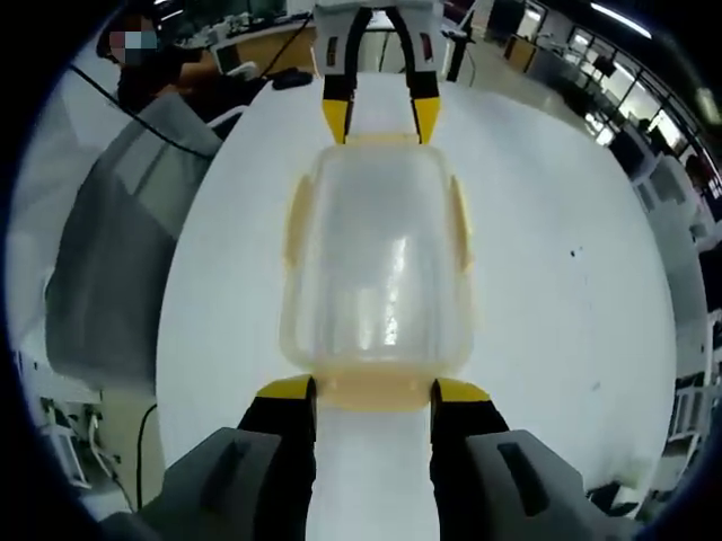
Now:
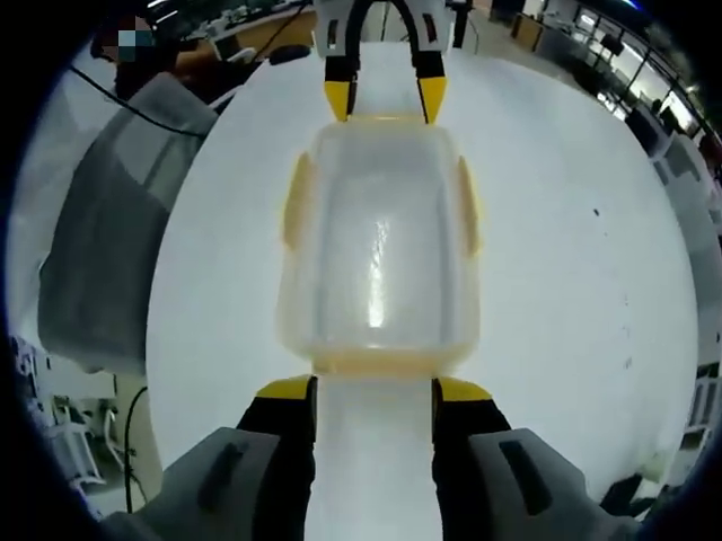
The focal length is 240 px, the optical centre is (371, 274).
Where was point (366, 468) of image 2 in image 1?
[365, 473]
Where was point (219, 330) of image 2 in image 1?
[222, 341]
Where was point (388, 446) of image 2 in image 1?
[386, 452]
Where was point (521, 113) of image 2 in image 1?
[512, 131]
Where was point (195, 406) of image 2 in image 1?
[197, 414]
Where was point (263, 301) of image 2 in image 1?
[266, 314]
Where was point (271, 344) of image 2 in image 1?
[273, 355]
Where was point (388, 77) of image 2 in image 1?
[384, 98]
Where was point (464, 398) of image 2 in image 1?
on the gripper
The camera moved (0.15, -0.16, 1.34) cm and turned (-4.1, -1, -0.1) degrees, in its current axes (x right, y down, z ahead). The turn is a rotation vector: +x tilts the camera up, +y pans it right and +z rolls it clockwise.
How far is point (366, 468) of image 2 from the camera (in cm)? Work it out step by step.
Same point in image 1: (365, 473)
Lens distortion: too large to triangulate
Depth ≈ 15.1 cm
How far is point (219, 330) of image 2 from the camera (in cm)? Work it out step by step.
Same point in image 1: (222, 341)
Lens distortion: too large to triangulate
Depth ≈ 19.0 cm
